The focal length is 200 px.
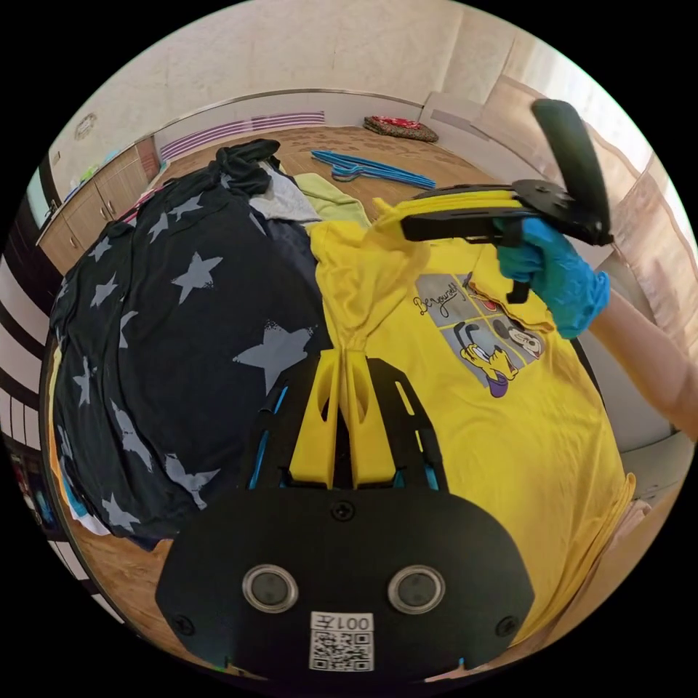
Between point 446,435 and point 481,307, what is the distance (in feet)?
0.729

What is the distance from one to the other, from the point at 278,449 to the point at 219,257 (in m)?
0.273

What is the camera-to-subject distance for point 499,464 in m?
0.161

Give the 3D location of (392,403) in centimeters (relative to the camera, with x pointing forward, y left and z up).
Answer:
(8.7, -1.8, -2.2)

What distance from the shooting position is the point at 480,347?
239 mm

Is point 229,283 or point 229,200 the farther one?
point 229,200

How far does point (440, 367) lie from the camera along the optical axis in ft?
0.696

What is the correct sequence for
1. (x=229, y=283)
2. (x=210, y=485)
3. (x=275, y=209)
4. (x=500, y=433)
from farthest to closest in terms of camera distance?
(x=275, y=209) > (x=229, y=283) > (x=500, y=433) > (x=210, y=485)

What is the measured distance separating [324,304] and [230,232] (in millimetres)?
192

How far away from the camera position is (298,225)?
32.7 centimetres

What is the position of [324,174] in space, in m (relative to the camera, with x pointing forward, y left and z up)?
(0.524, 0.091, 0.596)

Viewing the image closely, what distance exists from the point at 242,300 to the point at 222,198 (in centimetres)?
23.7

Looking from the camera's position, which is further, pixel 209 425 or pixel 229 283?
pixel 229 283

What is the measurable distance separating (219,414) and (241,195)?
1.194 feet

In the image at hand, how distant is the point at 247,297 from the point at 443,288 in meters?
0.275

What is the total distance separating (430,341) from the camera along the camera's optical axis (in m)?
0.229

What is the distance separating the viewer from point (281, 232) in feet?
0.994

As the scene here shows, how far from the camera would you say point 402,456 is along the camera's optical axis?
0.067 metres

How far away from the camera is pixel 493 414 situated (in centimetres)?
18.9

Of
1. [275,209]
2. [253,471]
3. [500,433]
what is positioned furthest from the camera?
[275,209]

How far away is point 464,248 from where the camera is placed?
0.368 m

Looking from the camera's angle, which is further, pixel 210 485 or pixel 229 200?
pixel 229 200

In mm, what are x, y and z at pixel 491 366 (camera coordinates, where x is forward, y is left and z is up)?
(222, -175, -16)
